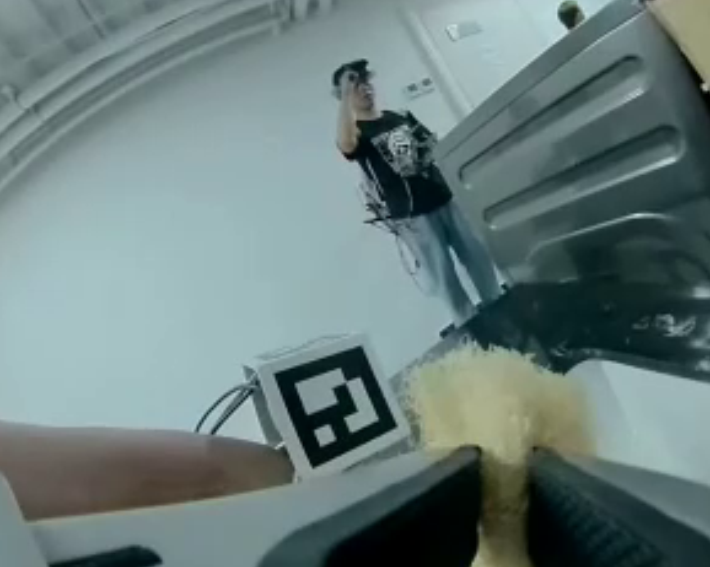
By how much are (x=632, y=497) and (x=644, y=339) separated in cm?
25.5

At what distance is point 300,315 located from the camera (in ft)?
7.172

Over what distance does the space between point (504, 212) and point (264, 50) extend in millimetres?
2262

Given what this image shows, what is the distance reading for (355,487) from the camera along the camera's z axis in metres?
0.083

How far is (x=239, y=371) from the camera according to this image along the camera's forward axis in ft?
7.130

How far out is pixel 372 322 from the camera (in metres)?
2.188

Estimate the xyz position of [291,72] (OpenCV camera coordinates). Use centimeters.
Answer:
(-46.4, -128.5, 223.6)

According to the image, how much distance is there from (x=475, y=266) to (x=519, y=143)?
58.09 inches

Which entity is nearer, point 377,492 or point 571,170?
point 377,492

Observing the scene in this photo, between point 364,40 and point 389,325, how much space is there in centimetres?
183.6

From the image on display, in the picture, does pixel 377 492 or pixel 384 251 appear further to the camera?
pixel 384 251

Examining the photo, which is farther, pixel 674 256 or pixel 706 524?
pixel 674 256

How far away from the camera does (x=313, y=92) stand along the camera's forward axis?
2.237 meters

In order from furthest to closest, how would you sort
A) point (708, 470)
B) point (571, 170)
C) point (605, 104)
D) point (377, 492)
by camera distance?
point (571, 170) → point (605, 104) → point (708, 470) → point (377, 492)

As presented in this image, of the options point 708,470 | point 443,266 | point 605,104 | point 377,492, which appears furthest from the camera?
point 443,266

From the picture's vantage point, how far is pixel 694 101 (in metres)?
0.256

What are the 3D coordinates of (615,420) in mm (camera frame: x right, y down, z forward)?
(232, 136, 276)

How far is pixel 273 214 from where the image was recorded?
7.246ft

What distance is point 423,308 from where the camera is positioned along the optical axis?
2184mm

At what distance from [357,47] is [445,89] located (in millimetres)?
641

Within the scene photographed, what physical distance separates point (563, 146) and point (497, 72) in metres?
2.271

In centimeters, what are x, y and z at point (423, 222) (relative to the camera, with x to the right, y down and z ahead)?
(35.8, -33.3, 198.6)

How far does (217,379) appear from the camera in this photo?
216.9 centimetres
